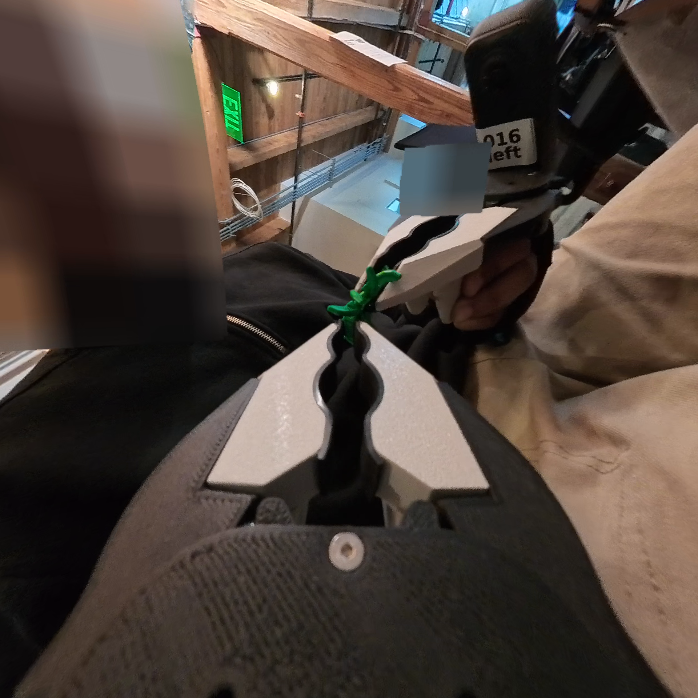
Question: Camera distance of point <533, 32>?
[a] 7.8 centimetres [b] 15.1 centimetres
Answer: b

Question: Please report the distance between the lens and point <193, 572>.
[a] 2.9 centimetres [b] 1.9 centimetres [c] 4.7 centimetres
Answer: c

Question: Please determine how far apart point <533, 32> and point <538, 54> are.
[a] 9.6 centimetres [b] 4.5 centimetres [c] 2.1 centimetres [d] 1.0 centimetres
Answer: d

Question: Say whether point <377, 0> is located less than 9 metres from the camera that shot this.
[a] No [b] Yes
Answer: b

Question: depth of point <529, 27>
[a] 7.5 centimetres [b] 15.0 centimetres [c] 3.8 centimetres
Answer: b

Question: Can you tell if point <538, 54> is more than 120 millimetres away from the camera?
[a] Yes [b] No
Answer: a

